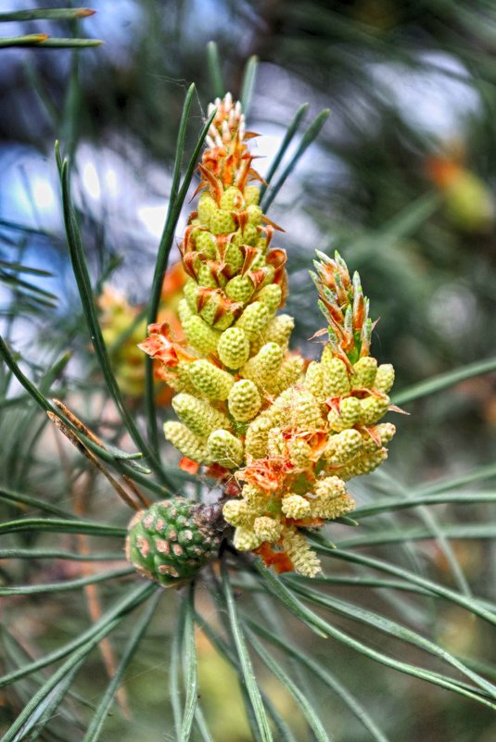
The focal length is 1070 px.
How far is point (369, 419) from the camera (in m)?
0.126
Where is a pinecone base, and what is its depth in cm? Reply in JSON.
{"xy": [173, 540], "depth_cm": 13.7}
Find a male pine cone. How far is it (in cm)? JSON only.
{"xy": [259, 370], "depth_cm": 13.1}
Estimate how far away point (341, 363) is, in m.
0.125
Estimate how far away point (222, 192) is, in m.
0.132
